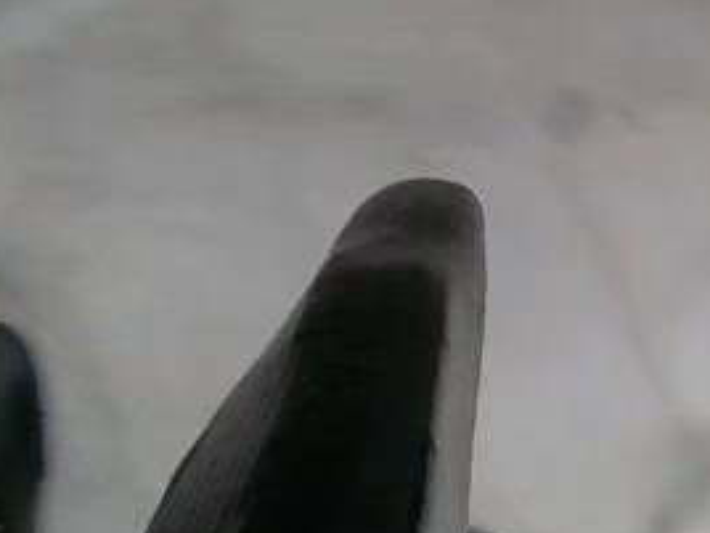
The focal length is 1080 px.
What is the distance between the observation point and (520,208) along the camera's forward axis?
68.3 centimetres

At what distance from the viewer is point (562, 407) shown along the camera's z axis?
661 millimetres

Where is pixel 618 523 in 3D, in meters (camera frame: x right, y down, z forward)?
(0.161, 0.157, 0.652)

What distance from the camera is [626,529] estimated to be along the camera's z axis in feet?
2.135

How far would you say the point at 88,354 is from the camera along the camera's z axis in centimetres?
71.8

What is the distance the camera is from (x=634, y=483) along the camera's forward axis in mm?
651

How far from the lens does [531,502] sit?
2.164 ft

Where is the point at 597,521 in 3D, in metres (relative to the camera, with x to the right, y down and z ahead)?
(0.149, 0.155, 0.653)

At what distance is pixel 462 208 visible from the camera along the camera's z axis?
0.297 ft

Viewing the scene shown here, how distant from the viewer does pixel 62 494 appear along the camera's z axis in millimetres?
710

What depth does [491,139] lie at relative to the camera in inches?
27.64
